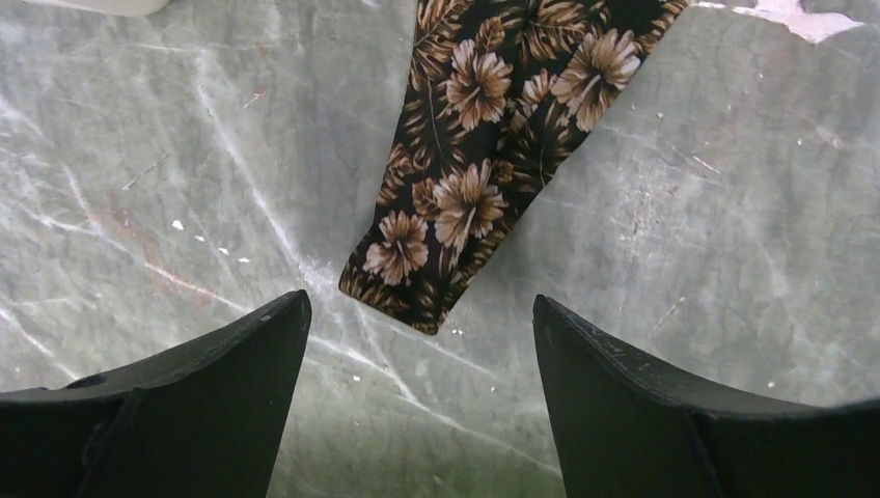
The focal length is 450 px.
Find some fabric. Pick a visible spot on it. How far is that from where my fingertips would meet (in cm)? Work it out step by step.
Where the fingertips would meet: pixel (420, 304), depth ≈ 14.9 cm
Fabric: pixel (523, 66), depth ≈ 13.9 cm
Forward = object depth - fingertip depth = 13.9 - 14.9 = -1.0 cm
Right of the fingertips ≈ 3.2 cm
Down from the fingertips ≈ -7.5 cm
Straight-line distance = √(forward² + right² + down²) = √((-1.0)² + 3.2² + (-7.5)²) = 8.2 cm
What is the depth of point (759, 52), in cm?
13.8
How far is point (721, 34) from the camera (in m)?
0.137
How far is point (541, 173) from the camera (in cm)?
15.1
